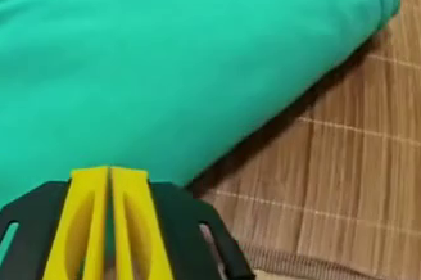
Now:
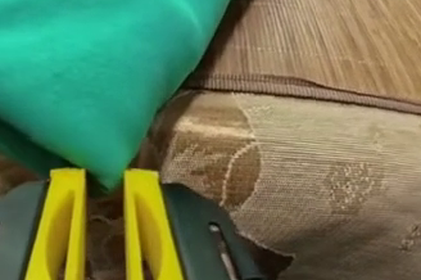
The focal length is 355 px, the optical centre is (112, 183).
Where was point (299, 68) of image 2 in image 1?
[349, 247]
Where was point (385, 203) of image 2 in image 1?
out of view
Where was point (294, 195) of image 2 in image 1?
out of view
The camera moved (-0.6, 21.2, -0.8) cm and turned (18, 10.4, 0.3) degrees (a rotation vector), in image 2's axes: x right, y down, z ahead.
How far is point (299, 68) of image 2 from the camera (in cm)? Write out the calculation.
Match in image 1: (349, 247)
Lens distortion: too large to triangulate
Estimated depth ≈ 24.6 cm
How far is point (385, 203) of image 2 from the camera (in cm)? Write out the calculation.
Match in image 1: out of view, so can't triangulate
Estimated depth ≈ 20.4 cm
